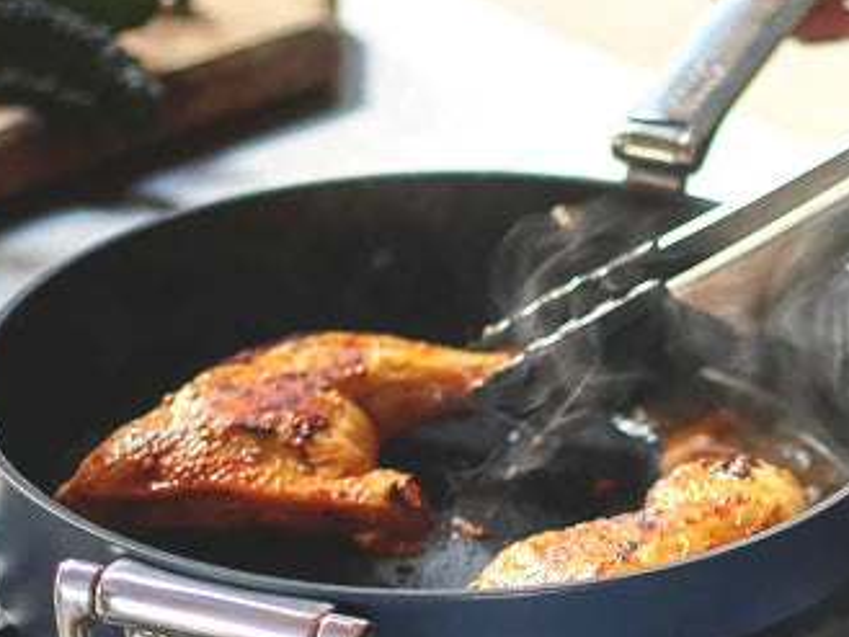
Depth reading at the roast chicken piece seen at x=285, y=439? 1.20 m, roughly.
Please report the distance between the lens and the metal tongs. That's 1.21 m.
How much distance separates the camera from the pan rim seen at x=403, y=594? 1.06 m.
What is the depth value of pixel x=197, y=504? About 1.19 m from the camera.
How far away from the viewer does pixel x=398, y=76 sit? Looks like 1.57 m.
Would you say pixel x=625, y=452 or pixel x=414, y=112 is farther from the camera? Looks like pixel x=414, y=112.
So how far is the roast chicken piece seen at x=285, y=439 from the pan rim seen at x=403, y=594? Somewhere around 0.15 m.
